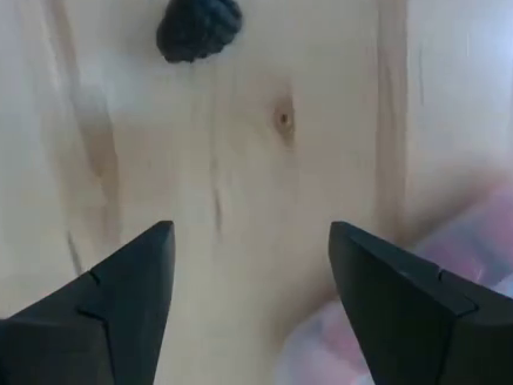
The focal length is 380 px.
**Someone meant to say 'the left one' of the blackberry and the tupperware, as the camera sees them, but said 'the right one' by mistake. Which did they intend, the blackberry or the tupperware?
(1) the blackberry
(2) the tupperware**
1

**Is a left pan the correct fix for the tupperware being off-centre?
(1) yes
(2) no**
2

